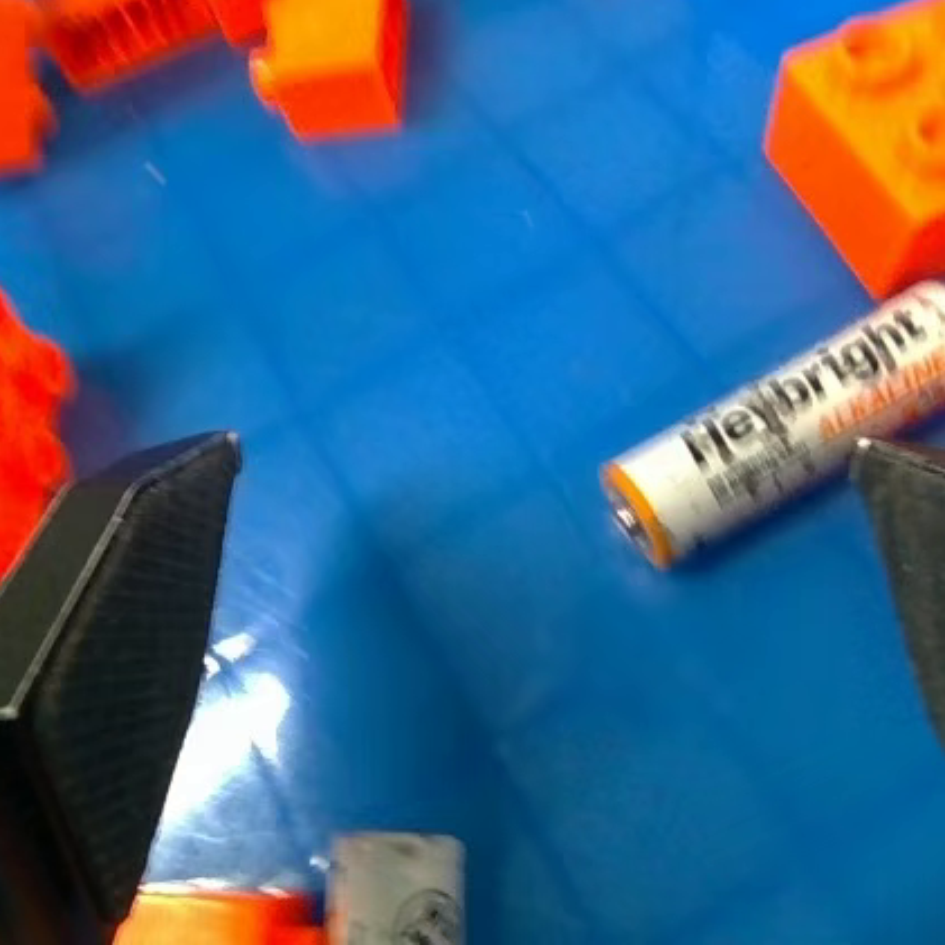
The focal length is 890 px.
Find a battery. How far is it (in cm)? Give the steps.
Location: (921, 351)
Edge pixels: (775, 374), (832, 473)
Span in pixels = √((832 - 775)² + (473 - 374)²) = 114 px
Actual span ≈ 1.4 cm
Distance from the camera = focal length · actual span / span in pixels = 890 · 1.4 / 114 = 10.9 cm
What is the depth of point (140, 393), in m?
0.143
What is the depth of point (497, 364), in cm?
13.5
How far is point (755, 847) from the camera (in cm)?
9.9
